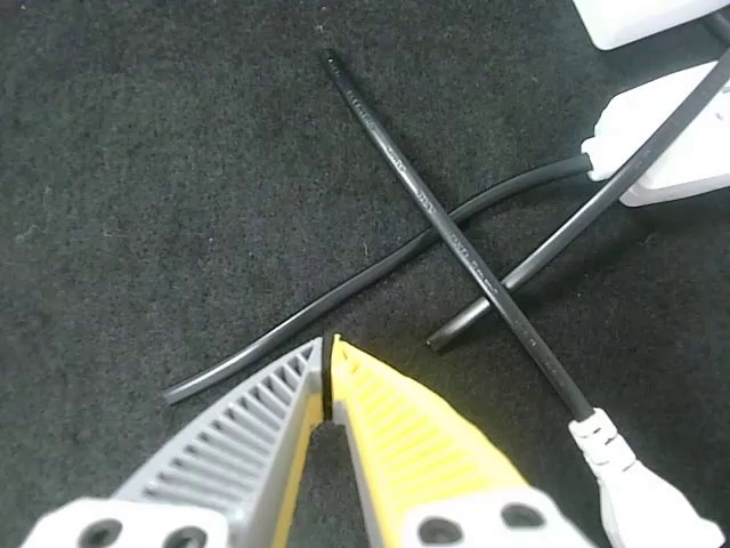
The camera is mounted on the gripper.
1. Distance from the point at (57, 337) to the point at (51, 490) (mm)? Just the number.
42
2. Let me know the depth of the point at (322, 441). (Unit: mm) Just the number.
140
3. Which one is closer to the lens, the point at (413, 378) or the point at (246, 422), in this image?
point at (246, 422)
4. distance from camera to the point at (711, 242) (mm)? Just the number.
145
5. Is the point at (72, 484) less than 300 mm away from where the picture was taken?
Yep
6. Can you tell if the point at (51, 490) is more than 240 mm away from the camera?
Nope
